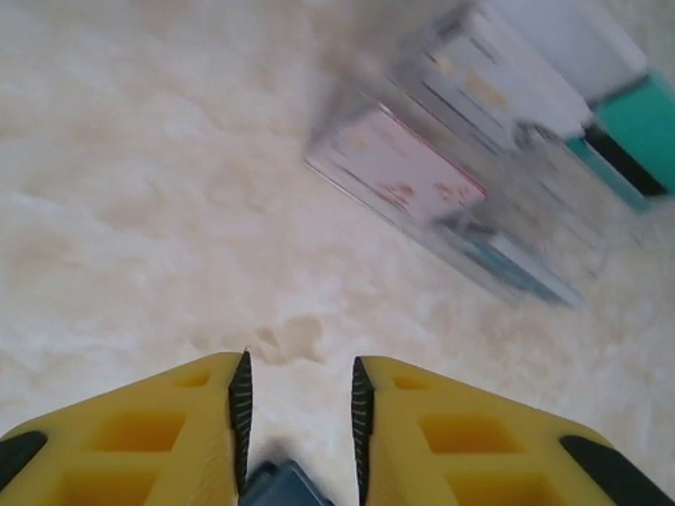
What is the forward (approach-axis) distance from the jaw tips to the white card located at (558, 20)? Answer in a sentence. Along the gripper's pointing direction, the white card located at (558, 20) lies ahead of the fingertips by 7.4 inches.
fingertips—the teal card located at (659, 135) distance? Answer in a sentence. The Euclidean distance from the gripper fingertips to the teal card located at (659, 135) is 11.0 inches.
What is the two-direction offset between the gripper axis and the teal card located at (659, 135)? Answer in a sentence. In the tool frame, pointing the fingers straight at the teal card located at (659, 135) calls for a shift of 7.6 inches to the right and 1.1 inches down.
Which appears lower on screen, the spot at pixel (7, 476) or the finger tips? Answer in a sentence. In the image, the spot at pixel (7, 476) appears lower than the finger tips.
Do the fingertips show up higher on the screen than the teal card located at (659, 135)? No.
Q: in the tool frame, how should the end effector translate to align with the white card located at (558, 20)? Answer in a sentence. Pointing the fingers straight at the white card located at (558, 20) calls for a shift of 4.7 inches to the right and 1.3 inches up.
